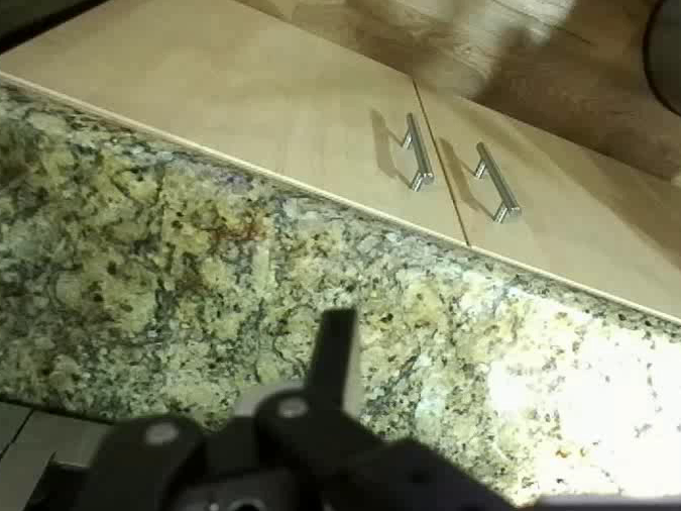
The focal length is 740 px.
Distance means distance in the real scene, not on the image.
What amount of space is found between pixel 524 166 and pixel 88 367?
2.035 ft

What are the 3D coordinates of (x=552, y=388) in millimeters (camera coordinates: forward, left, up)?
(576, -170, -107)

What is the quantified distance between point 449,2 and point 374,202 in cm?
77.2

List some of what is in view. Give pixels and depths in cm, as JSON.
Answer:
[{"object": "floor", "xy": [471, 12], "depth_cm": 127.1}, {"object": "granite counter", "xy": [199, 244], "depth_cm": 51.8}]

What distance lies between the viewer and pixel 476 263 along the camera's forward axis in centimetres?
53.5

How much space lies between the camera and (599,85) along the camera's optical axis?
1.321 m

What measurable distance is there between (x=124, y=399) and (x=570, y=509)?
52.3 centimetres

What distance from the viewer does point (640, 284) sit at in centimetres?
69.4

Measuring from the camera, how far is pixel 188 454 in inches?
4.17

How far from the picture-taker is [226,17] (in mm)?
1077

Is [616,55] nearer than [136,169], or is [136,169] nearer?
[136,169]

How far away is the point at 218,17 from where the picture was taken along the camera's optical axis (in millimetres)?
1058

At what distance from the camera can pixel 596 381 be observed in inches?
22.59

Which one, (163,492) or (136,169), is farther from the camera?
(136,169)

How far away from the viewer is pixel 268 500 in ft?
0.376

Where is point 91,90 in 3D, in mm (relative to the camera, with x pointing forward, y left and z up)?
(611, 194, 130)

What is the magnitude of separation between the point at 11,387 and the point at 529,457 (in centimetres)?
40.5

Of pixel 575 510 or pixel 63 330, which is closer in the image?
pixel 575 510
